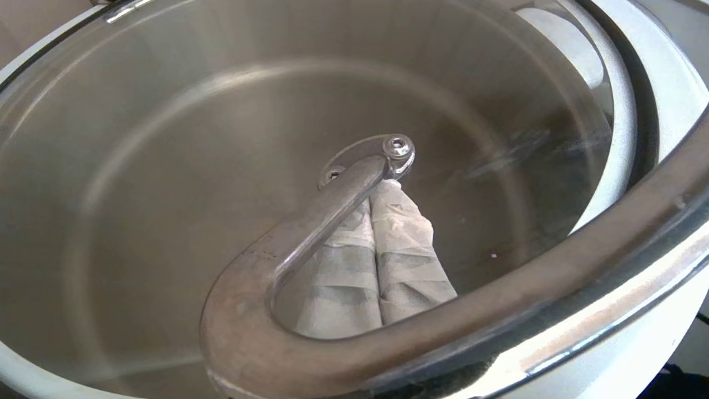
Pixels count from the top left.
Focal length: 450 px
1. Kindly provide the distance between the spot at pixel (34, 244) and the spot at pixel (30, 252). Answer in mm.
6 millimeters
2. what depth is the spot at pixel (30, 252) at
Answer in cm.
22.1 centimeters
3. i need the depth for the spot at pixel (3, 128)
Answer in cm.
22.6 centimeters
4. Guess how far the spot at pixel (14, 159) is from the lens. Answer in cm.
23.0 centimeters
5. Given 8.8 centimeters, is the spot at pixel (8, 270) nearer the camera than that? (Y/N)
N
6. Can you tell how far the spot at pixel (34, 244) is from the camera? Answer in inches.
8.9 inches
